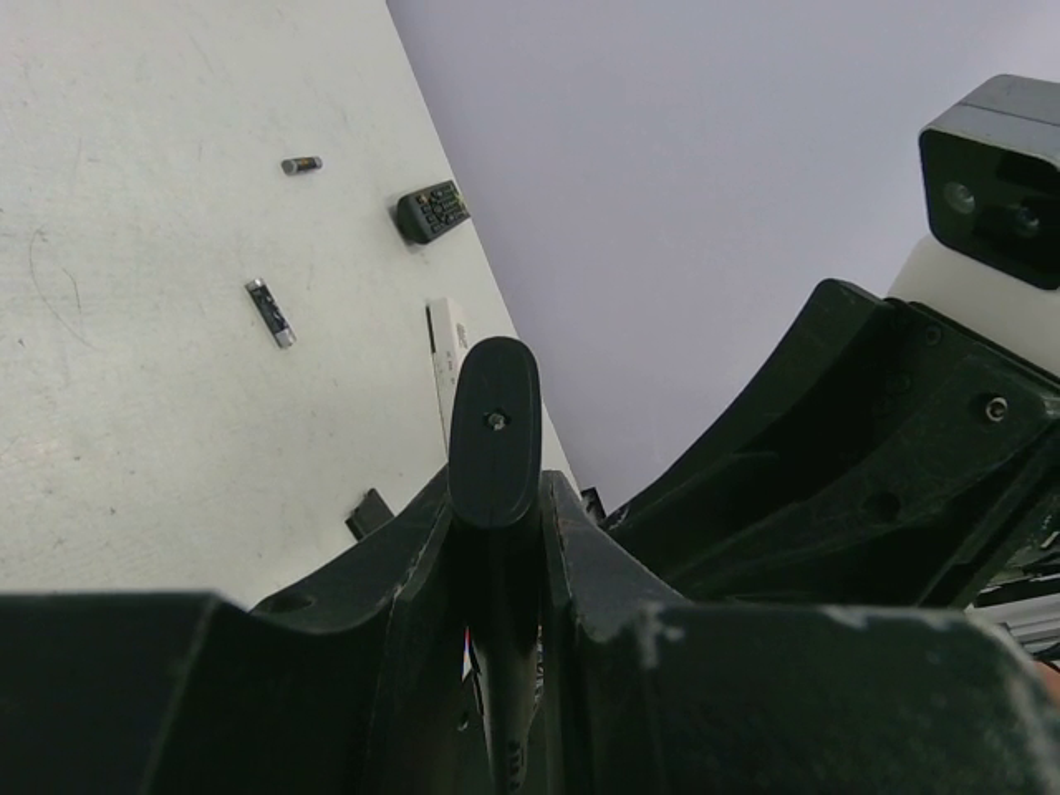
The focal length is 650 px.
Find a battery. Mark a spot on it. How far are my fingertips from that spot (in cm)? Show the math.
Where the fingertips would meet: at (504, 480), depth: about 14.9 cm
Battery: at (259, 290), depth: about 38.3 cm
Forward = object depth - fingertip depth = 38.3 - 14.9 = 23.4 cm
Right of the fingertips: about -15.3 cm
Down from the fingertips: about -8.5 cm
Straight-line distance = sqrt(forward^2 + right^2 + down^2) = sqrt(23.4^2 + (-15.3)^2 + (-8.5)^2) = 29.2 cm
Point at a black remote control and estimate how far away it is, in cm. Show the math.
Pixel: (424, 214)
Edge pixels: (419, 190), (440, 233)
Size in the image = sqrt((440 - 419)^2 + (233 - 190)^2) = 48 px
Actual size: about 4.4 cm
Depth = focal length * actual size / size in the image = 650 * 4.4 / 48 = 59.6 cm
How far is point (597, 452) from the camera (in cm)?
84.3
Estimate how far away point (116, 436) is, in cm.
27.5
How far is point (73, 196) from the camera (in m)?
0.294
